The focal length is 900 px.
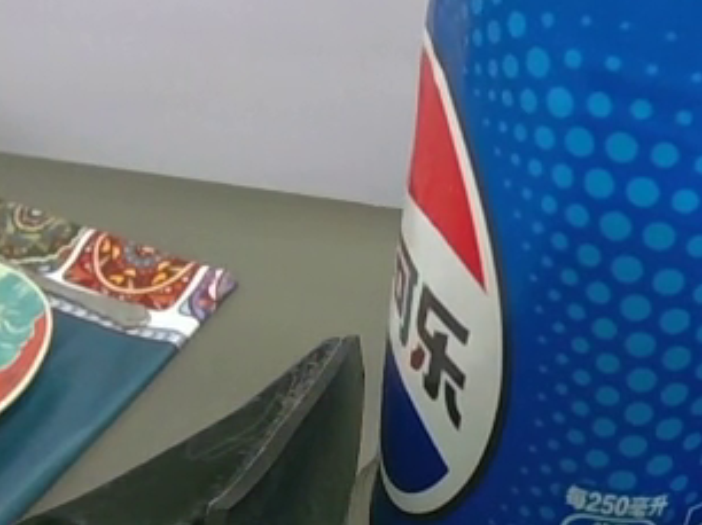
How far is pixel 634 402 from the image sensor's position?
0.251ft

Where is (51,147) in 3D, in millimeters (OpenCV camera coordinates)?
(-307, -120, 990)

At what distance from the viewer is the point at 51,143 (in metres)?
0.99

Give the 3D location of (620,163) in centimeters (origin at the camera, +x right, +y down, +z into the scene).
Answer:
(2.1, -0.8, 6.8)

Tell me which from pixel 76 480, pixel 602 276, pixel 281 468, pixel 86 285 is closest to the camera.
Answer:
pixel 602 276

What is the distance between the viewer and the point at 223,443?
0.10 metres

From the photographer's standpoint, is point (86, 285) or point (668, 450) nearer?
point (668, 450)

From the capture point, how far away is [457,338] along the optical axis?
8.5cm

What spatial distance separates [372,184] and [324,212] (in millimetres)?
66

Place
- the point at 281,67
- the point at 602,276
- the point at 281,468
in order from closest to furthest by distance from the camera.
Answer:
the point at 602,276
the point at 281,468
the point at 281,67

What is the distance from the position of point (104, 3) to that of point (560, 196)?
2.827 feet

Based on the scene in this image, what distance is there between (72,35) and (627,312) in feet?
2.95

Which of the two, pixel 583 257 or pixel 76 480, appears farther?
pixel 76 480

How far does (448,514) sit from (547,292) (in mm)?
31

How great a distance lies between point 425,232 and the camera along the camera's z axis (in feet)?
0.28

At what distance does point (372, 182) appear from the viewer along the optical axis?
906 mm

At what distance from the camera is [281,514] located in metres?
0.10

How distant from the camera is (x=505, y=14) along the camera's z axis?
70 mm

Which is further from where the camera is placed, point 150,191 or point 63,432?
point 150,191

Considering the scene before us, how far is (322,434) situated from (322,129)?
2.557 feet

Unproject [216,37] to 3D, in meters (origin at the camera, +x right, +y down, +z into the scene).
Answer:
(-0.121, -0.208, 0.853)

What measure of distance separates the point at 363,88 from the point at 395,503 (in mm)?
763

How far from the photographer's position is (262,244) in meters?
0.83
